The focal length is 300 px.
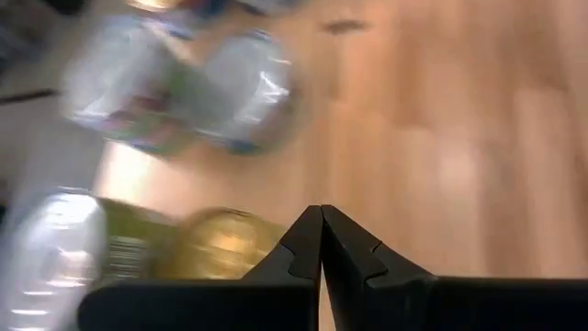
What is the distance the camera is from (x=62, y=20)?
2.840m

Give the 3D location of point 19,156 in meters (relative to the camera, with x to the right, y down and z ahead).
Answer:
(-2.202, -0.091, 2.346)

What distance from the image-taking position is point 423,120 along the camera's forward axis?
1.066 feet

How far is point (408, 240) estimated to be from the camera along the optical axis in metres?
0.292

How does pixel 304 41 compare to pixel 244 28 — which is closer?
pixel 304 41

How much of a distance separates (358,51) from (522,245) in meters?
0.280

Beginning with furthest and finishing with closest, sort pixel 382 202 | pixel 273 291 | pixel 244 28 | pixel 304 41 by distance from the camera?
pixel 244 28 > pixel 304 41 > pixel 382 202 > pixel 273 291

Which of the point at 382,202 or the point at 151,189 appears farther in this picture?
the point at 151,189

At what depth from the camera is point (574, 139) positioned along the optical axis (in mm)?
267

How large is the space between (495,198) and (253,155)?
276 mm

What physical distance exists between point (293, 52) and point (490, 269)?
35.4cm

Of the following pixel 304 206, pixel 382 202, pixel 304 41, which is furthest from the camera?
pixel 304 41

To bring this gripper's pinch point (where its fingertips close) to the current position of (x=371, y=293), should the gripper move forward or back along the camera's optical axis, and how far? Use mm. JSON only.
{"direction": "back", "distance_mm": 54}

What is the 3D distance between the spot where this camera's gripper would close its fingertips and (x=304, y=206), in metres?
0.237

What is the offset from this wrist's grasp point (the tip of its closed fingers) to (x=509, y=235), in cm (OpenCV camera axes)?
(17.9, 4.1, 15.2)

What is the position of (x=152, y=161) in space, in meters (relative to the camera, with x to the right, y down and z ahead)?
(-0.225, -0.011, 0.466)

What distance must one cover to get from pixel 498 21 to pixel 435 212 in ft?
0.751

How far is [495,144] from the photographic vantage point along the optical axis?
0.951 feet

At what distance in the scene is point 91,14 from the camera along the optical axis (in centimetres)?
266.6

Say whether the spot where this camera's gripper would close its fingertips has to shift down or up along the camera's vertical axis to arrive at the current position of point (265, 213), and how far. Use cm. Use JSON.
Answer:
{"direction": "down", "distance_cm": 3.6}

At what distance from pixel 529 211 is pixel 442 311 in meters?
0.296

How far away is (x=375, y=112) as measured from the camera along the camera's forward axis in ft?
1.149

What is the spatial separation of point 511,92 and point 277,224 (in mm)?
285

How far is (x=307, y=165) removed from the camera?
36.2 centimetres

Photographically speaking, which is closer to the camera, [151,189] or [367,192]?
[367,192]

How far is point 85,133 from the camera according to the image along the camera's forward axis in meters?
2.102

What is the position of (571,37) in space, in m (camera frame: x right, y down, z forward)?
(0.276, -0.131, 0.295)
